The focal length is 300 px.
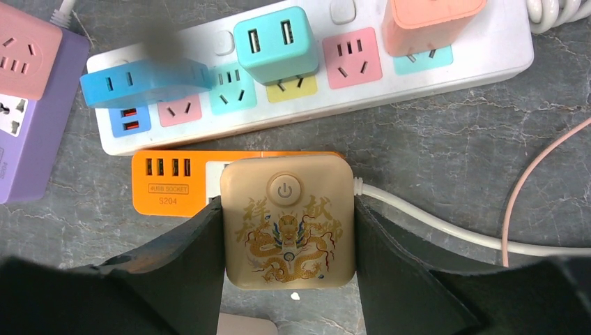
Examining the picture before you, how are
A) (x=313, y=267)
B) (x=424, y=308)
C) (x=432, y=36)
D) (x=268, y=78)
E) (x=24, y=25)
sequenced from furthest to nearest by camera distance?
(x=24, y=25), (x=268, y=78), (x=432, y=36), (x=313, y=267), (x=424, y=308)

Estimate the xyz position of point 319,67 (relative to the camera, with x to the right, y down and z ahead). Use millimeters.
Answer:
(17, -66, 195)

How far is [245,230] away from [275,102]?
0.345 ft

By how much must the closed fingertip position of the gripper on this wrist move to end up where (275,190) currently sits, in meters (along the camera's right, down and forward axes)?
(-0.006, -0.008, -0.026)

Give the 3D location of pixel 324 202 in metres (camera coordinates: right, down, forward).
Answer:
(0.012, 0.014, 0.124)

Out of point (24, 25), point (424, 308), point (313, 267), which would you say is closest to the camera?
point (424, 308)

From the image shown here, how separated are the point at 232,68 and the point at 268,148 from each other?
65mm

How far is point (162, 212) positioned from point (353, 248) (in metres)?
0.157

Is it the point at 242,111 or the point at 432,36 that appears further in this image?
the point at 242,111

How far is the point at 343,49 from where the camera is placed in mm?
192

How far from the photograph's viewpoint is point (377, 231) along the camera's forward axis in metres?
0.098

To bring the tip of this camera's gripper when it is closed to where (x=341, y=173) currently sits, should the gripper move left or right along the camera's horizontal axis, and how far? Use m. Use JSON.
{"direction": "right", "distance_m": 0.021}

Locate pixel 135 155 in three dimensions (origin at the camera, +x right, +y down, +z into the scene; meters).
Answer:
(-0.119, -0.010, 0.224)

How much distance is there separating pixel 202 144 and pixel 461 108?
0.644ft

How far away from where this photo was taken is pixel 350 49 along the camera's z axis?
193 mm

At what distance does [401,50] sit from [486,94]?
0.255ft

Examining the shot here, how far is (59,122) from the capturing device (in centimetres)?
26.7

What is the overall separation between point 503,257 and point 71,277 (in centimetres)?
24.6

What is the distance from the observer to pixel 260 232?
0.125 m

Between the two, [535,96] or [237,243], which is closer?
[237,243]

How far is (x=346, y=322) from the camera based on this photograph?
0.232 m

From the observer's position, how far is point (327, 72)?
195mm

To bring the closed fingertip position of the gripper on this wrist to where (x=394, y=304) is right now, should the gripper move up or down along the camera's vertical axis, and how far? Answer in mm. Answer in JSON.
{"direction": "down", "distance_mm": 20}

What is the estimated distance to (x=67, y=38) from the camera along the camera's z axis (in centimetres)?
23.8

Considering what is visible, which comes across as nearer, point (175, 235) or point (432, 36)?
point (175, 235)

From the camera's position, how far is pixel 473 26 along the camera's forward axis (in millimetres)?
176

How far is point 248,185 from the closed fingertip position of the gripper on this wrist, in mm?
32
